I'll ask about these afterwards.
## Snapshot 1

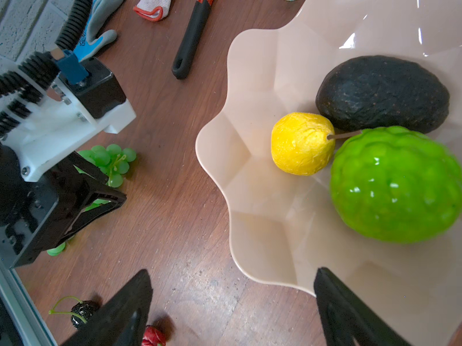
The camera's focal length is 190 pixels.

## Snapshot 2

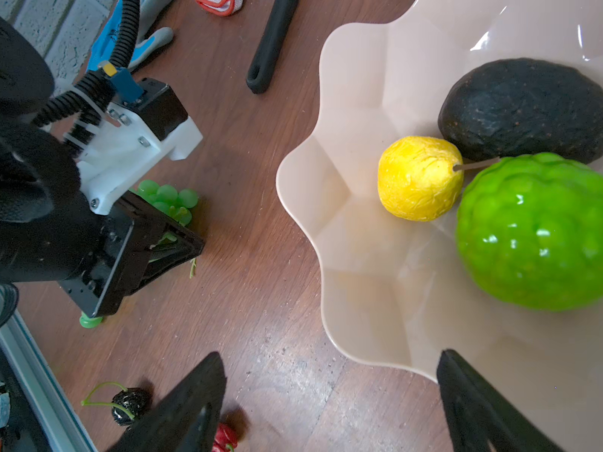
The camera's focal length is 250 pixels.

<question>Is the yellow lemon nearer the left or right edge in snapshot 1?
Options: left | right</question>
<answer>right</answer>
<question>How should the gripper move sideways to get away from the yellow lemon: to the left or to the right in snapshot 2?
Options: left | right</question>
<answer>left</answer>
